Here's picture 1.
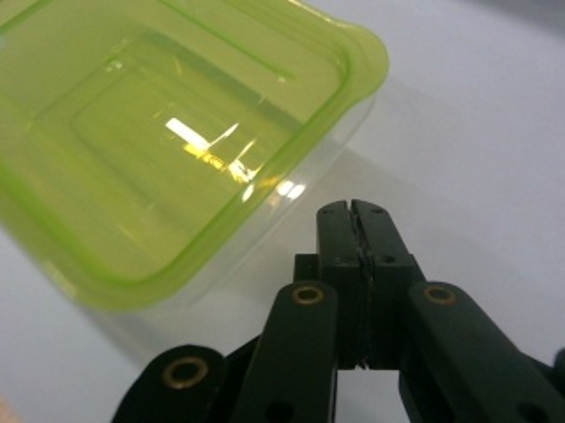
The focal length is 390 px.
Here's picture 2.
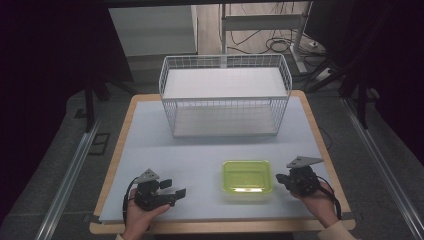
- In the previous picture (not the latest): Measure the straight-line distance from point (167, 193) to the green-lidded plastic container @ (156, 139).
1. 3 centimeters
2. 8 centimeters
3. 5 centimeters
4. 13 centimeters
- 1
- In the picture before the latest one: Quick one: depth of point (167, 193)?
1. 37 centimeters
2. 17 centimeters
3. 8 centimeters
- 2
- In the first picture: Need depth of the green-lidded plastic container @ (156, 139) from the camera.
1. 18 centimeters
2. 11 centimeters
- 1
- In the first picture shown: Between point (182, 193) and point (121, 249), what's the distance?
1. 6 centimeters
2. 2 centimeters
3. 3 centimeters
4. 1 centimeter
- 3
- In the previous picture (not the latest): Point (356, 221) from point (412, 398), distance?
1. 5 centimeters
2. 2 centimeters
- 1
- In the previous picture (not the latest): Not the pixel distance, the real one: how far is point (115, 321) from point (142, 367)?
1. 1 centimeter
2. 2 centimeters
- 2
